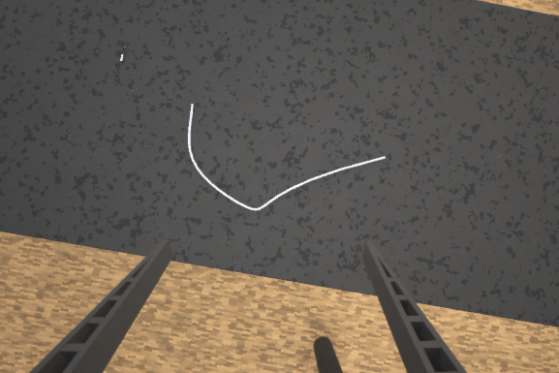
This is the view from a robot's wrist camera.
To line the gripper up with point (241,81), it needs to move 6.2 cm left.
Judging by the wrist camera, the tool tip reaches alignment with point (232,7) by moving up.
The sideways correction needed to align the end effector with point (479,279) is 30.4 cm right.
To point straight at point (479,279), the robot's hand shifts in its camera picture down.
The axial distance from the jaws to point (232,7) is 39.4 cm.
